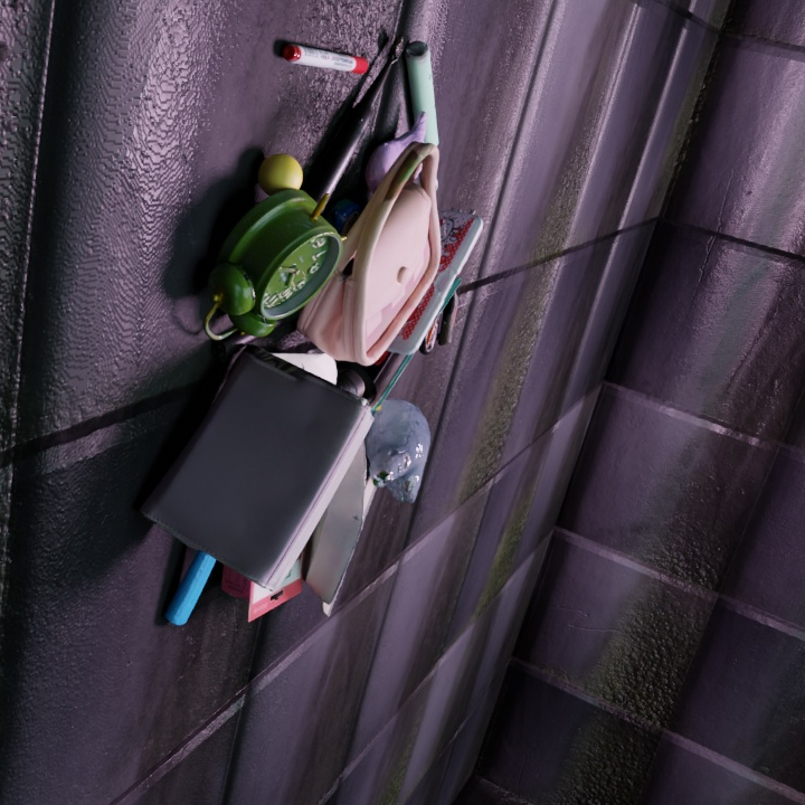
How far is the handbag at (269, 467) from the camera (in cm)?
97.3
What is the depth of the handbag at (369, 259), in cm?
106.5
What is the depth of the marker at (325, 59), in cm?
94.9
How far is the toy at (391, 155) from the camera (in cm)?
113.9
